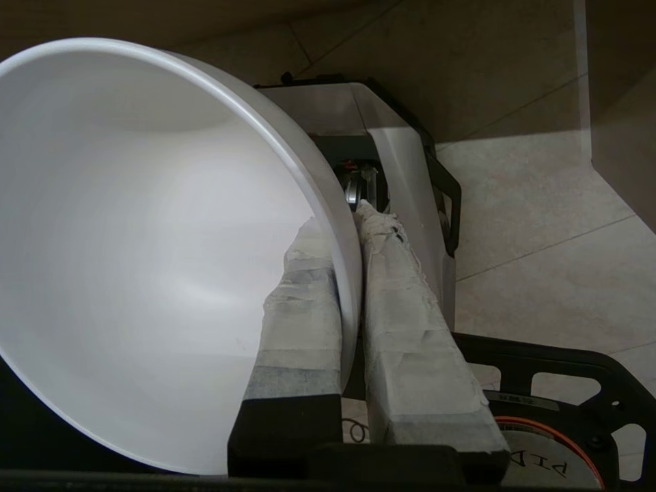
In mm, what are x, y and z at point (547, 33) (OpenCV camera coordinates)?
(405, -392, 820)

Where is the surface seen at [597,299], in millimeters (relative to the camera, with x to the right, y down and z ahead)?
(612, 122, 1014)

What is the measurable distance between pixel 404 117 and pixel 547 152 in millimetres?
333

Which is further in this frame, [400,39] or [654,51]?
[400,39]

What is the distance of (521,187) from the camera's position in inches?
37.57

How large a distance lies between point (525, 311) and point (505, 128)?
0.446m

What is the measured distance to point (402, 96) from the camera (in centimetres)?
93.3

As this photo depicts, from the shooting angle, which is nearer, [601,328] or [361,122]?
[361,122]

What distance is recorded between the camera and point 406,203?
83.7 centimetres

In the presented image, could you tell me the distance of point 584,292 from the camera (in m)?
1.015

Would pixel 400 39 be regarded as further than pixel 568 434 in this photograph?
Yes

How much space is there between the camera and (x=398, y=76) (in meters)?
0.916

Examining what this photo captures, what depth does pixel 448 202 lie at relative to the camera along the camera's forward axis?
97.7 centimetres

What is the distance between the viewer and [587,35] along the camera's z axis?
0.799 metres

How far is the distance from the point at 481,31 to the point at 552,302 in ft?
2.048

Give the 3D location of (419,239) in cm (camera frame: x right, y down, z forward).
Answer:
(17.3, -1.2, 83.9)

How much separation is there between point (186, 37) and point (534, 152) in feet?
2.455

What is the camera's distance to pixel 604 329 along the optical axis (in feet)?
3.403

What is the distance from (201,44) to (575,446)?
3.341 feet

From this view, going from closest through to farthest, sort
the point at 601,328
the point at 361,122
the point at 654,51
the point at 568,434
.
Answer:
the point at 568,434, the point at 654,51, the point at 361,122, the point at 601,328

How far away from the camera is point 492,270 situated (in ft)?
3.451

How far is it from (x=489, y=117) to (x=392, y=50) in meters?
0.240

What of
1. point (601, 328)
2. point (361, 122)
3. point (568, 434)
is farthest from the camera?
point (601, 328)
